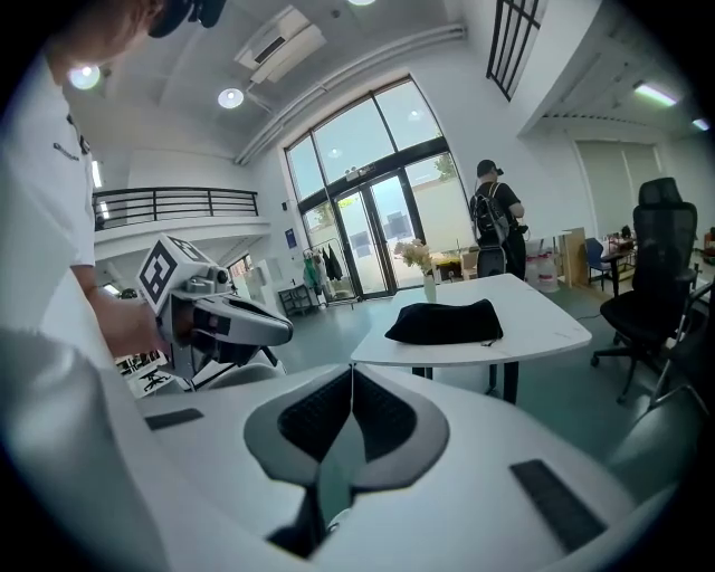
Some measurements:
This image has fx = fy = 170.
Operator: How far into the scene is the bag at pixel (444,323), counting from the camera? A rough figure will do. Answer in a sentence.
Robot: I'd estimate 0.5 m.
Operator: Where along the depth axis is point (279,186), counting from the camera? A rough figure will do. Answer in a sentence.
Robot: It's 3.7 m away.
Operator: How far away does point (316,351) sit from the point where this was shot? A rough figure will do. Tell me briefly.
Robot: Roughly 2.2 m from the viewpoint.
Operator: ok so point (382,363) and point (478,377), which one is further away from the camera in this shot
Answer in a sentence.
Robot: I think point (478,377).
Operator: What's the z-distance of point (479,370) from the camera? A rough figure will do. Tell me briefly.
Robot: Estimated at 1.0 m.
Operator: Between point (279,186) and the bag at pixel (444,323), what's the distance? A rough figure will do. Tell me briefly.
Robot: About 4.6 m, straight-line.
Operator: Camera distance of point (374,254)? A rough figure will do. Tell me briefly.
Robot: Maybe 3.5 m.
